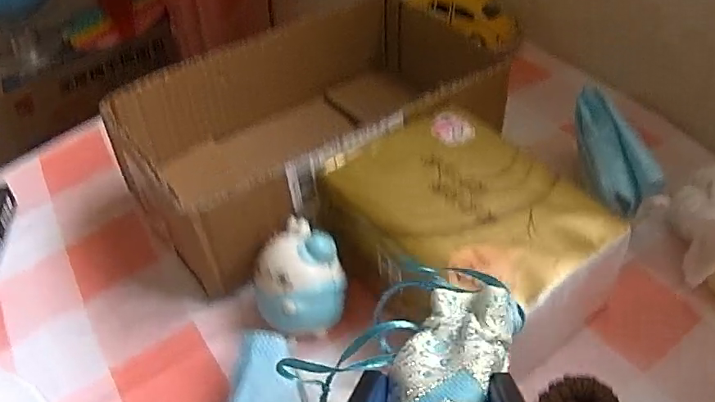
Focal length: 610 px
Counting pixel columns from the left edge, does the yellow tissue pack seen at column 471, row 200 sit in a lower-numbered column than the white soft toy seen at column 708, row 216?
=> yes
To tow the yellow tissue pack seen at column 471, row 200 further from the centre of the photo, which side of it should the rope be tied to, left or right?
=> right
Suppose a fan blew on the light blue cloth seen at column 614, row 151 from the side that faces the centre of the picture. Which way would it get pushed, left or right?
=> right
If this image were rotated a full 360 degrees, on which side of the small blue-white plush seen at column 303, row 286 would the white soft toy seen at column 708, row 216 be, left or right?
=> right
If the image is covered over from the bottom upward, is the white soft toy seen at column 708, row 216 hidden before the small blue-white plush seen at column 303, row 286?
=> no
